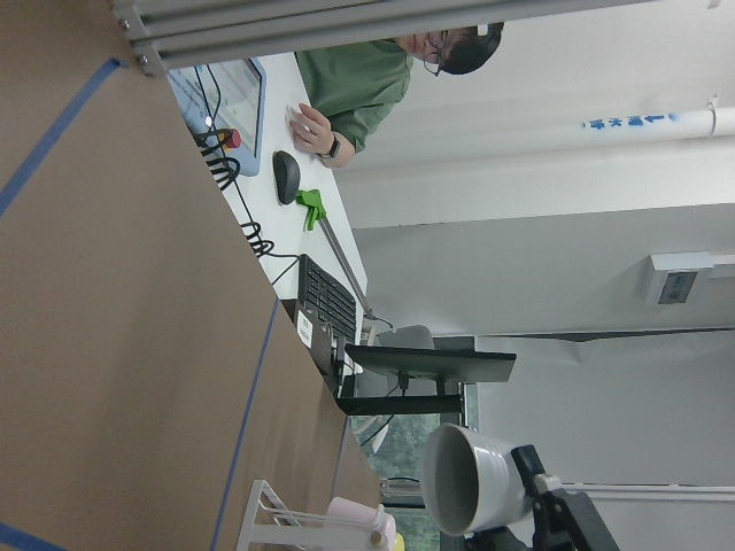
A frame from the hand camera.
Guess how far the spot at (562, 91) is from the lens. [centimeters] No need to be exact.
It's 258cm away.

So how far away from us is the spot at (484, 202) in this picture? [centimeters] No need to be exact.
It's 238cm away.

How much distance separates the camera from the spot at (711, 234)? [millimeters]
Somewhere near 2288mm.

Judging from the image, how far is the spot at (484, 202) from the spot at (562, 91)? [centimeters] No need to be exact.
Straight line: 73cm.

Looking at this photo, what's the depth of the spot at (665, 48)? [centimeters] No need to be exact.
Depth: 237cm.

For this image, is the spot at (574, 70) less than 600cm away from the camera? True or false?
true

